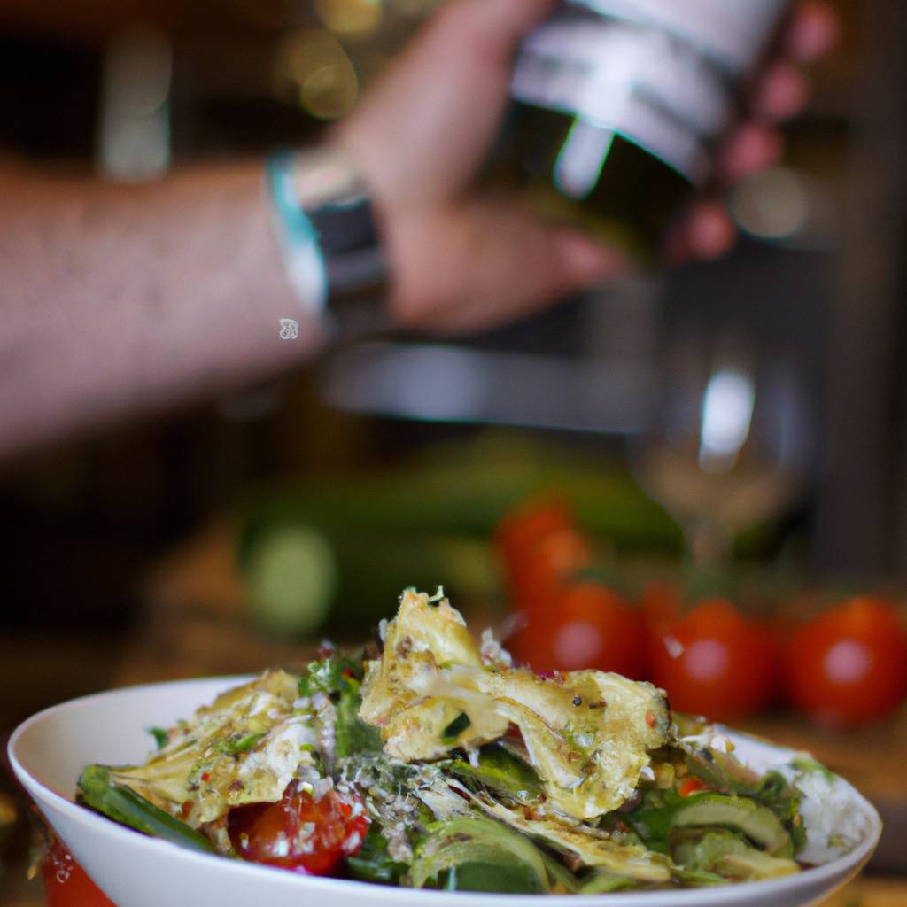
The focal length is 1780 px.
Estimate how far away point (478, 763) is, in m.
0.436
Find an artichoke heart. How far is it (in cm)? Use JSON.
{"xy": [492, 700], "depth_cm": 43.2}
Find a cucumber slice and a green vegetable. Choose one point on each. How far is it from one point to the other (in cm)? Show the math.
Cucumber slice: at (735, 820), depth ≈ 44.8 cm
Green vegetable: at (135, 810), depth ≈ 42.5 cm
Offset in the image plane ≈ 14.7 cm
Depth offset = 44.8 - 42.5 = 2.3 cm
Straight-line distance = √(offset in the image plane² + depth offset²) = √(14.7² + 2.3²) = 14.9 cm
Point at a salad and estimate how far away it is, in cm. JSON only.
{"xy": [459, 775], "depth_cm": 43.6}
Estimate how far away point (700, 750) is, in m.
0.462
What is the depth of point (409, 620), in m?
0.442
